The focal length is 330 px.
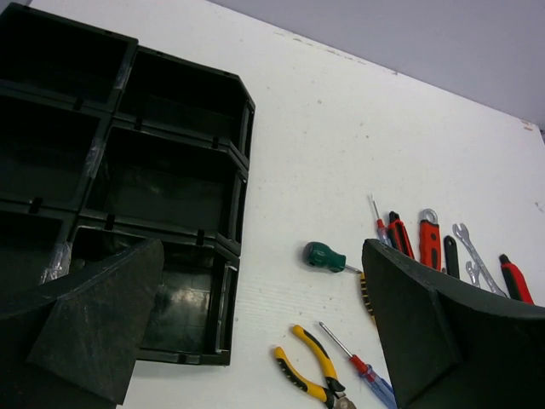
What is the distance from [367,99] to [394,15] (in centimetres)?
15.4

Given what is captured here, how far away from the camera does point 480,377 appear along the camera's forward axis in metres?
0.067

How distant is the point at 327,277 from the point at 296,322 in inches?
3.07

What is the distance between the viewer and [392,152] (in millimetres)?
609

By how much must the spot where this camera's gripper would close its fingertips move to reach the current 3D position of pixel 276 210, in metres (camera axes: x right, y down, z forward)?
(0.008, -0.013, 0.329)

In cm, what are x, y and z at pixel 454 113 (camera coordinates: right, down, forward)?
(39.7, -21.0, 72.9)

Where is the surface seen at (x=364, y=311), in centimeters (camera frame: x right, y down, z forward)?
(12.6, 14.4, 46.5)

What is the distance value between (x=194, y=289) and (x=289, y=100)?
1.166 ft

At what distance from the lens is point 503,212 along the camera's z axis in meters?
0.656

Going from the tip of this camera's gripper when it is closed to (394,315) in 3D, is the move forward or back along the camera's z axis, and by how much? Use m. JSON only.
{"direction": "back", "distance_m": 0.038}

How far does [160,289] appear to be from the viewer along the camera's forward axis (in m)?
0.381

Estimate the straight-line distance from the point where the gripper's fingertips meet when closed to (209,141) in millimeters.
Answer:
270

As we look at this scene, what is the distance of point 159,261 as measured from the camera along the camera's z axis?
149 millimetres

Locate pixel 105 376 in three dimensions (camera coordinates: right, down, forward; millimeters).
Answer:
(-52, 51, 100)

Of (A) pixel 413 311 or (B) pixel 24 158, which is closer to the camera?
(A) pixel 413 311

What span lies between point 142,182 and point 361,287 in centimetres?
32.9

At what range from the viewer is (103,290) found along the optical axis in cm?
9.9

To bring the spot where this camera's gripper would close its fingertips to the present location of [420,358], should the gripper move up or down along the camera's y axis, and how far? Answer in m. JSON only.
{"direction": "down", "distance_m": 0.025}

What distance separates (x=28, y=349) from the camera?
7.0cm

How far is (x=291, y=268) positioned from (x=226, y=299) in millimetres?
115

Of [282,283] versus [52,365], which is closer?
[52,365]

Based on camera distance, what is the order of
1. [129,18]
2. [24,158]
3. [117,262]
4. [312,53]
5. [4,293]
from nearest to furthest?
1. [117,262]
2. [4,293]
3. [24,158]
4. [129,18]
5. [312,53]

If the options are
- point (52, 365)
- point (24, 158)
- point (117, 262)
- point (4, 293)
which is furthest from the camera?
point (24, 158)

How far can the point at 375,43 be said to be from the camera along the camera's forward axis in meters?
0.663

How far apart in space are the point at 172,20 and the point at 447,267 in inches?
24.10

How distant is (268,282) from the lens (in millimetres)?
432

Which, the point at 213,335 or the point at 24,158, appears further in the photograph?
the point at 24,158
